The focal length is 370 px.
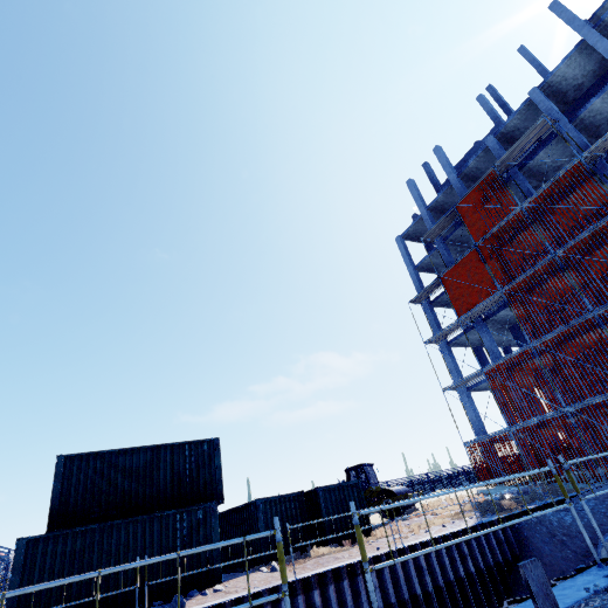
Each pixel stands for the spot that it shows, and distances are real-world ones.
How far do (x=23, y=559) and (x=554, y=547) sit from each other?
701 inches

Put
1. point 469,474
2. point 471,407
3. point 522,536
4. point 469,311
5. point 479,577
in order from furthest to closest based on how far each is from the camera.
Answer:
point 469,474
point 469,311
point 471,407
point 522,536
point 479,577

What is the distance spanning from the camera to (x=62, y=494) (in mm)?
13793

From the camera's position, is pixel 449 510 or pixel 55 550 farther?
pixel 449 510

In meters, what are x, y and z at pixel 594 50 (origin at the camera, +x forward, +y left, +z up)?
(23.94, -19.12, 16.70)

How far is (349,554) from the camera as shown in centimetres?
1361

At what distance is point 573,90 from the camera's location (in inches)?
1036

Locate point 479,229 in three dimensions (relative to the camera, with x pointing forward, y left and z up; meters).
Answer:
(26.88, -12.76, 5.45)

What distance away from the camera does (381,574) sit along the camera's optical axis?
12.0 meters

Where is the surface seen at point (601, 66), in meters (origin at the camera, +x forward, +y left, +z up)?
(25.01, -20.43, 16.38)

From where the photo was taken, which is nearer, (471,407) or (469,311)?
(471,407)

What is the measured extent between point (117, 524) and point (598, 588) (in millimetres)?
13438

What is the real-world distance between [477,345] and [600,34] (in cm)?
2325

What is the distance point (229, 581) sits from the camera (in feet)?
43.2

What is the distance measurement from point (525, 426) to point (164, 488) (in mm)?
20943

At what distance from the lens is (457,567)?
13104 mm

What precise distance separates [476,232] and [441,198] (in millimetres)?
7821

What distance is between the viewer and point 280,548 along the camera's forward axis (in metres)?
3.78

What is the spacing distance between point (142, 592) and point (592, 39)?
35927 millimetres

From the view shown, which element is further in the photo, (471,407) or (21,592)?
(471,407)

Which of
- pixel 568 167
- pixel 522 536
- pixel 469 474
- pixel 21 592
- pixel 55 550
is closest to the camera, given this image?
pixel 21 592

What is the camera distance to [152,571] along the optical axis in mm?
12599

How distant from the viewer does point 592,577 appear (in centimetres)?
503
